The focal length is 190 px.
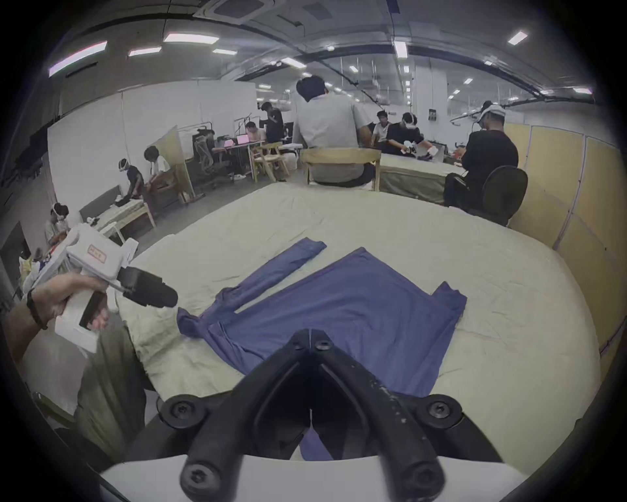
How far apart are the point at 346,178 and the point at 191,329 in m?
1.077

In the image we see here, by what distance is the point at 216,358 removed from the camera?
0.289 metres

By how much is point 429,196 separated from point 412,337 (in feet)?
5.662

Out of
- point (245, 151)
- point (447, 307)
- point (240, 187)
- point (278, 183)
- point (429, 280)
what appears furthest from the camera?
point (245, 151)

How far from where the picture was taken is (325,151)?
963mm

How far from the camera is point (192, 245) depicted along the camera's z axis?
618 millimetres

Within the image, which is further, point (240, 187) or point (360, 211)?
point (240, 187)

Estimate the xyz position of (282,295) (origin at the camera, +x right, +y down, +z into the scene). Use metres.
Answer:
(-0.072, 0.101, 0.416)

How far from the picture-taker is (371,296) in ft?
1.295

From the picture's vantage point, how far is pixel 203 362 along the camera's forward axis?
27.9cm

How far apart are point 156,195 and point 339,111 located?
118.11 inches

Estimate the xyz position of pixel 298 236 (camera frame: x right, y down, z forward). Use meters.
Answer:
(-0.050, -0.052, 0.616)

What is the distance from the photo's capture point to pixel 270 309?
1.265ft

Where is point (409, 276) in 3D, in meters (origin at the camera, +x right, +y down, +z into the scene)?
(0.245, 0.065, 0.430)

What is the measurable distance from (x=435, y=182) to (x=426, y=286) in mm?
1579

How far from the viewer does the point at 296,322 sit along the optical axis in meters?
0.357

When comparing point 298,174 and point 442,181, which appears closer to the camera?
point 442,181

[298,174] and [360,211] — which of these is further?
[298,174]

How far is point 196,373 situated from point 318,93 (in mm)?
1367

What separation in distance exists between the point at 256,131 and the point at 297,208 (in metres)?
3.675

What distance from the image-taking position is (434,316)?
329mm

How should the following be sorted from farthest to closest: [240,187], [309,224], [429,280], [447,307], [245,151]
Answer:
1. [245,151]
2. [240,187]
3. [309,224]
4. [429,280]
5. [447,307]

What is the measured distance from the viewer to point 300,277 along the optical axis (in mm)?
459
